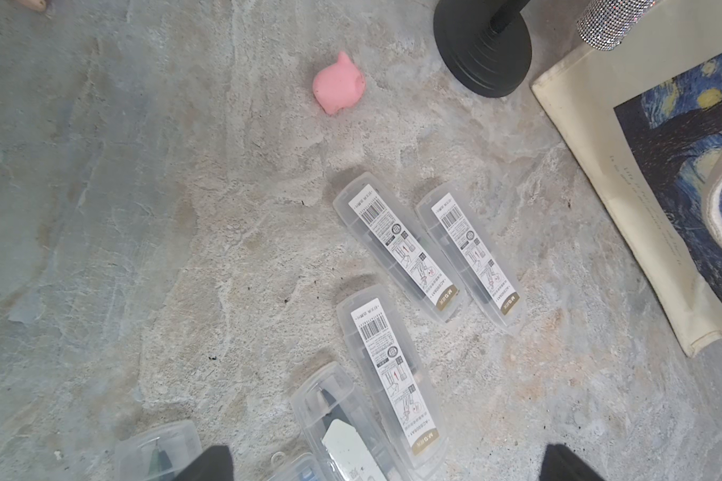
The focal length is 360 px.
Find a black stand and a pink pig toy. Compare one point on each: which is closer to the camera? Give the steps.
Black stand: pixel (481, 32), depth ≈ 35.1 cm
Pink pig toy: pixel (339, 83), depth ≈ 27.6 cm
Comparison: 27.6 < 35.1
Answer: pink pig toy
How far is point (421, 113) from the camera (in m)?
0.328
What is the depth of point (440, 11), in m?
0.345
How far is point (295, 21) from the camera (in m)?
0.293
